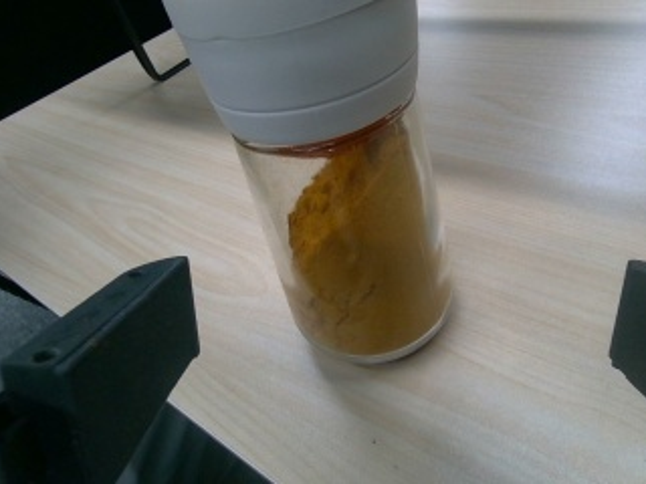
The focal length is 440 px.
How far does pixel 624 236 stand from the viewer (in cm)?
16.7

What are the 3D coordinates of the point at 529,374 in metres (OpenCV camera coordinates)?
(0.069, 0.044, 0.140)

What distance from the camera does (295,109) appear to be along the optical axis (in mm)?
88

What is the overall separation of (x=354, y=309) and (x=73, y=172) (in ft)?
0.939

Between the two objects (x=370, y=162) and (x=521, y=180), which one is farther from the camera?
(x=521, y=180)

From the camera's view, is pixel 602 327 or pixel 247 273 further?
pixel 247 273

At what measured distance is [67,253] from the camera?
0.861 feet

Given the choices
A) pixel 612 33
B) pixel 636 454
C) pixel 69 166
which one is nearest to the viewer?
pixel 636 454

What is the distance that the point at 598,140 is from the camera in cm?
21.2

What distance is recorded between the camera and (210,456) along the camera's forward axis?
15.1 centimetres

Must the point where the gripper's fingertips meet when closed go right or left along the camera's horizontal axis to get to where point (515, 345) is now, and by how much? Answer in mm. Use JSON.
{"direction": "right", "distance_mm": 49}

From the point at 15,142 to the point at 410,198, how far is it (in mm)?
413

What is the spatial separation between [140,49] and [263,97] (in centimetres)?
37.4

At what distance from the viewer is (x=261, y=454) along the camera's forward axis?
148mm

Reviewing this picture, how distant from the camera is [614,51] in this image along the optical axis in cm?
26.9

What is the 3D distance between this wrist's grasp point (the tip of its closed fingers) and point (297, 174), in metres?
0.034

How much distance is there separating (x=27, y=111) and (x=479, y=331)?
1.580 ft

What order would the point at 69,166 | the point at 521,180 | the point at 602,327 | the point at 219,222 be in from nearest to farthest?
the point at 602,327 → the point at 521,180 → the point at 219,222 → the point at 69,166

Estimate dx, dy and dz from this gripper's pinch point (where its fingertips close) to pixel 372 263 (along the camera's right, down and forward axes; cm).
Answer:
(-0.5, -0.1, 0.8)

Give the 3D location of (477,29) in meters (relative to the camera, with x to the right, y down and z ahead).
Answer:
(0.125, -0.173, 0.345)

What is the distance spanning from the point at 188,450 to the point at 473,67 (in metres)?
0.284

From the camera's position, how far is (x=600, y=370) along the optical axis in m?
0.134

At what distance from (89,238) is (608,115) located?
0.300 metres

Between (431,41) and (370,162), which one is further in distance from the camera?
(431,41)

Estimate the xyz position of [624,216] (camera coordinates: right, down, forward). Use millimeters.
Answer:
(127, -11, 174)

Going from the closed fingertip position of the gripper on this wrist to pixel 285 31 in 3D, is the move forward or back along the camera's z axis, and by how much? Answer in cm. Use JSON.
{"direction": "back", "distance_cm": 3.5}

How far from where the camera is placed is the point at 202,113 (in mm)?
352
